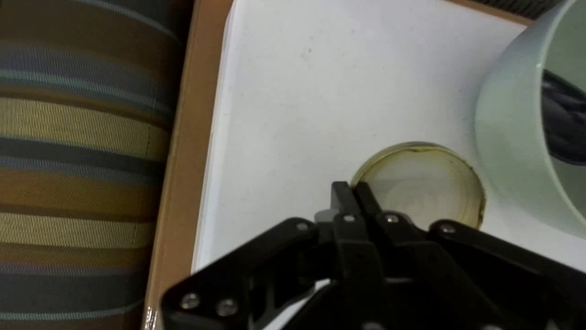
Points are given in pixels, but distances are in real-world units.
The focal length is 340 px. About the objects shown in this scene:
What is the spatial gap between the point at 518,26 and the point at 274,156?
0.719 ft

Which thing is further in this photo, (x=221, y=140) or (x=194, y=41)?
(x=194, y=41)

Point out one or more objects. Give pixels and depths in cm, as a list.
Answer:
- striped armchair (83, 183): 21.3 cm
- white table (293, 92): 21.0 cm

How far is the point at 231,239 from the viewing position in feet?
0.650

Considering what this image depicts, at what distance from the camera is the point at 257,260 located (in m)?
0.100

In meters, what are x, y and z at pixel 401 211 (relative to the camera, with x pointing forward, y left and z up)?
(0.188, -0.061, -0.025)

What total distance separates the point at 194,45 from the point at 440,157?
17.2cm

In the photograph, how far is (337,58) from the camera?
8.60 inches

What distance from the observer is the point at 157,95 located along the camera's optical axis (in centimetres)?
24.2

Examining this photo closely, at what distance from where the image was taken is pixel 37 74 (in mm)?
208

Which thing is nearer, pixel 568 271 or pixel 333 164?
pixel 568 271

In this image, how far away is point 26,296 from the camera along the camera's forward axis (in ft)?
0.669

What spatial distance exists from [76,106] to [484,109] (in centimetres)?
25.2

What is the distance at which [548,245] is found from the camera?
0.869 ft

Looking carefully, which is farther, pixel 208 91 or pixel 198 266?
pixel 208 91

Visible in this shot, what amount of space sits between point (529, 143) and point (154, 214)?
0.760 ft

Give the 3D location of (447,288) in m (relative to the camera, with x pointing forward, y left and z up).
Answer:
(0.085, -0.039, -0.031)

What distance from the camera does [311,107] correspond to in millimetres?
213
